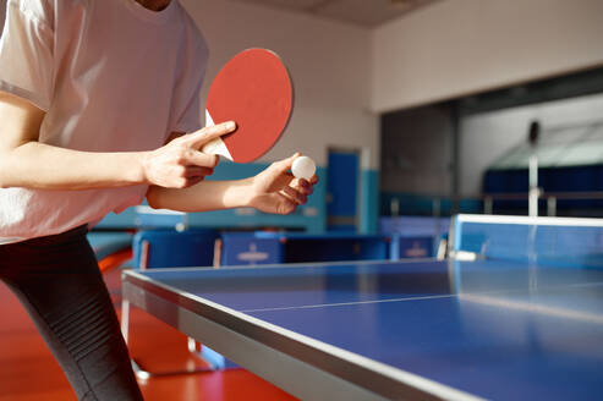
[request] Estimate the camera's range to the red ping pong paddle. I need it in cm. Number only.
[reply] 118.1
[request] For my lab report, what is the width of the red ping pong paddle, in cm? Number only.
[reply] 16.0
